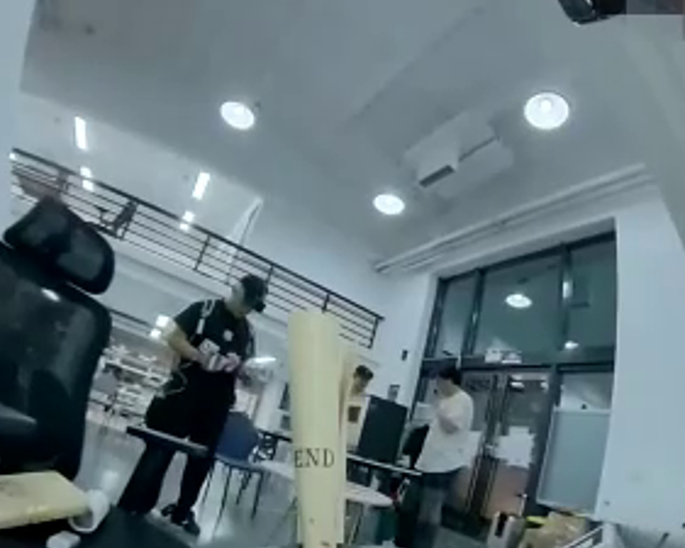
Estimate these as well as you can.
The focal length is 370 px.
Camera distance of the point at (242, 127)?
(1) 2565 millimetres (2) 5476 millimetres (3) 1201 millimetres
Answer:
2
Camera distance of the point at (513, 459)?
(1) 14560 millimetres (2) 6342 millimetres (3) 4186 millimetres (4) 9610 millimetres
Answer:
3
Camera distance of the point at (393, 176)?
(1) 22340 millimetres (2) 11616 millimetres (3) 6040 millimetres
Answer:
3
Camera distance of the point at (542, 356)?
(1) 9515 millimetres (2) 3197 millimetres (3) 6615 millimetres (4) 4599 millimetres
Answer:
4
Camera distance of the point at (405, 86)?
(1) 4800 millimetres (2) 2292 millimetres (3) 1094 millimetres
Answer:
1
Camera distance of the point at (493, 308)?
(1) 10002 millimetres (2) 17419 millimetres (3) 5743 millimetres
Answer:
3
